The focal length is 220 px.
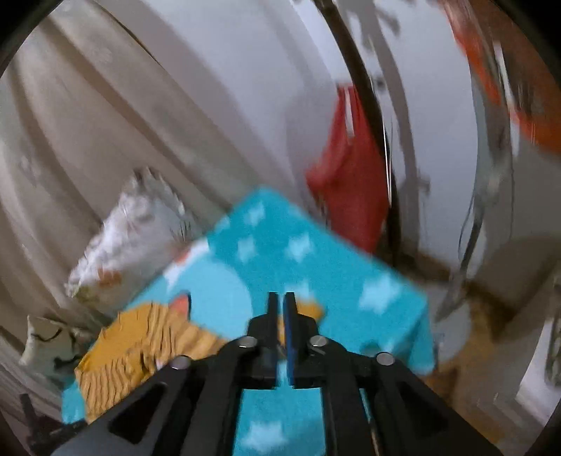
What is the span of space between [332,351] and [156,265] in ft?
1.72

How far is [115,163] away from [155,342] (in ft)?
1.35

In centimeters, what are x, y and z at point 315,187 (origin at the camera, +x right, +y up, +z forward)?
(10.6, 15.8, 63.0)

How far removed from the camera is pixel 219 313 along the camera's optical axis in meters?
0.35

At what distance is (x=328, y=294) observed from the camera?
0.30m

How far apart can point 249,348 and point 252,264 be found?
13.10 inches

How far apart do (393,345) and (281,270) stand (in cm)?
21.9

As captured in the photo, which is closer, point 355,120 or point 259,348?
point 259,348

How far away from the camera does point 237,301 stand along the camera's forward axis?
0.36 m

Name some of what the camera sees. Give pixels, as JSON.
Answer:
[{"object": "orange cuff", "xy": [310, 310]}]

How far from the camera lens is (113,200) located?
0.40 meters

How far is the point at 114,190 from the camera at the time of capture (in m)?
0.40

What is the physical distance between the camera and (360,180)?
56.5cm

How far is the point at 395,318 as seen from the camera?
0.768ft

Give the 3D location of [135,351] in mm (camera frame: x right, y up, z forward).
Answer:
(-316, -245, 350)

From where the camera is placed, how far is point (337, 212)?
65.0 centimetres

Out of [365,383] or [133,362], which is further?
[133,362]

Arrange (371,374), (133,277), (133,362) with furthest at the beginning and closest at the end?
(133,277)
(133,362)
(371,374)
